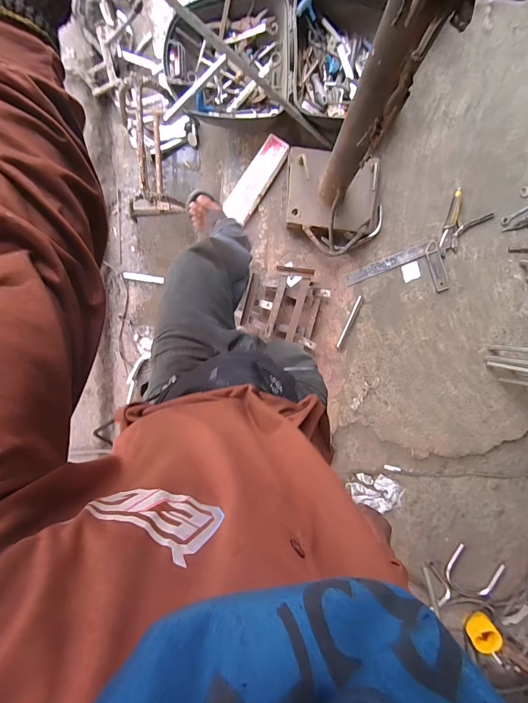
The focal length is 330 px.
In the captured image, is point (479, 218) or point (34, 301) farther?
point (479, 218)

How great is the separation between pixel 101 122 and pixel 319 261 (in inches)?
39.27

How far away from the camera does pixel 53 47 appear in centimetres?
28.5

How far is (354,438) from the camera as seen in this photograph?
136.5 centimetres

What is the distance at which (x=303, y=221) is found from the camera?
1.167 meters

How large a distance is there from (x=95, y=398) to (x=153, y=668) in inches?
58.62

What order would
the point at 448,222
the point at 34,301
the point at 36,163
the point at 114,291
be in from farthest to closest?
the point at 114,291 → the point at 448,222 → the point at 36,163 → the point at 34,301

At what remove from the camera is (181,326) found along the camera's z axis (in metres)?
0.558

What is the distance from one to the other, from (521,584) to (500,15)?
7.123 ft

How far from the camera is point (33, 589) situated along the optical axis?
0.430ft

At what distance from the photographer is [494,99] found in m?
1.149

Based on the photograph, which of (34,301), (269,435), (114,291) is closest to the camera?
(34,301)

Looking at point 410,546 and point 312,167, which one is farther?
point 410,546

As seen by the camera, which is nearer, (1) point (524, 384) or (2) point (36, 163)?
(2) point (36, 163)

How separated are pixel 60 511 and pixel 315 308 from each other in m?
1.135

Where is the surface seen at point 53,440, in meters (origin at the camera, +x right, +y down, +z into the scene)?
(-0.131, 0.056, 0.209)

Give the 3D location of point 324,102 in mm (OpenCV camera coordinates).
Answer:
(193, -793, 1079)

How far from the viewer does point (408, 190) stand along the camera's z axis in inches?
47.13

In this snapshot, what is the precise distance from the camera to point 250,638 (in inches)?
4.13

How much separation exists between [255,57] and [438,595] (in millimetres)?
2173

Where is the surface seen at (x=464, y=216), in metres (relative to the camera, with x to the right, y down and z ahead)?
(0.729, -0.490, 1.214)

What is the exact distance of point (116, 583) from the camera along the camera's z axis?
5.71 inches

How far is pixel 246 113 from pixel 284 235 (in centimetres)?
41.5
